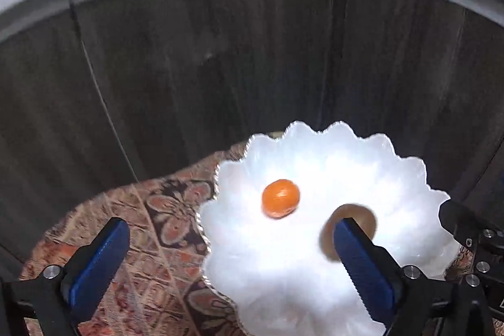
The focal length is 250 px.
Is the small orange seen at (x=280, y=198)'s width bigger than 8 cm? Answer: Nope.
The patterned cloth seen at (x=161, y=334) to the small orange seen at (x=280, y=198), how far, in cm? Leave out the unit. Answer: 20.0
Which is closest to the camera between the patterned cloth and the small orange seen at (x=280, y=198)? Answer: patterned cloth
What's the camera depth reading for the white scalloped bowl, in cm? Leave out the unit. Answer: 21.7
